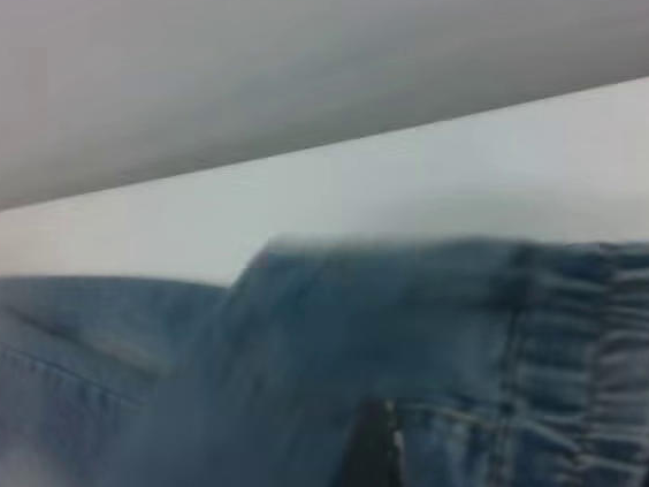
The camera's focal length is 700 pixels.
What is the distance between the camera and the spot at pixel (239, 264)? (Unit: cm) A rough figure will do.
36
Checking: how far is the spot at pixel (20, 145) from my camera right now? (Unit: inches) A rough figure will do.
22
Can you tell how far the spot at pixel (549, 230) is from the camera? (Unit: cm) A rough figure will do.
27
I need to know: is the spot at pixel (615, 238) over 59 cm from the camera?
nope
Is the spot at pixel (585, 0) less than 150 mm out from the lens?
nope
